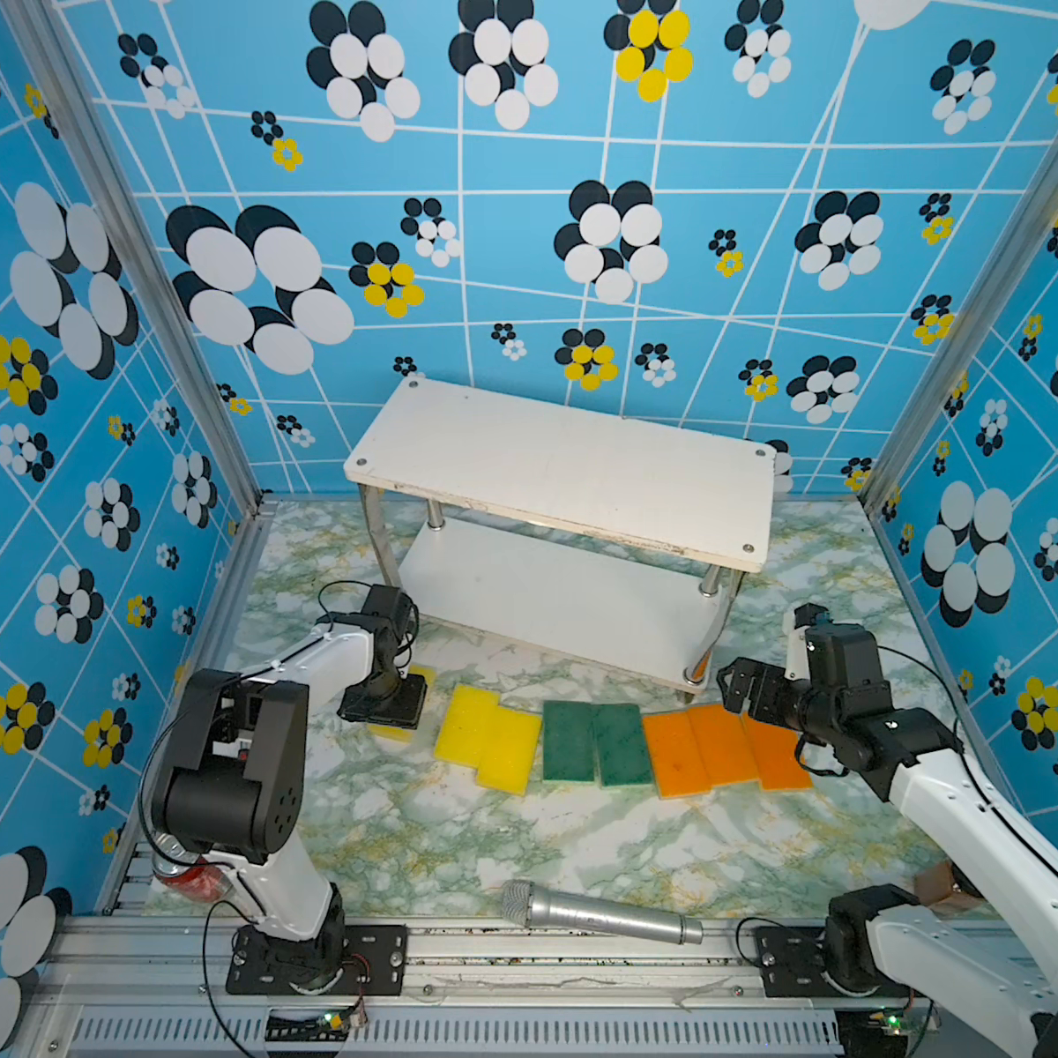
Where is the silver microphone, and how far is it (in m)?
(524, 901), 0.758 m
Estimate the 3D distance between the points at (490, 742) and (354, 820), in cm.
20.5
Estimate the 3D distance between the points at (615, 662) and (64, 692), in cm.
70.5
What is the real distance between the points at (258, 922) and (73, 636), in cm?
42.6
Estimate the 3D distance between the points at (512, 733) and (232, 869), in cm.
45.5
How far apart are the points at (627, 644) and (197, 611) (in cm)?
71.8
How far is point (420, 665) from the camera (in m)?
1.009
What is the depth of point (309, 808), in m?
0.872
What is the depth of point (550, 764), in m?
0.886
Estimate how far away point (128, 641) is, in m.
0.901
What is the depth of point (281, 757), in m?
0.482
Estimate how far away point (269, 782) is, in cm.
47.7
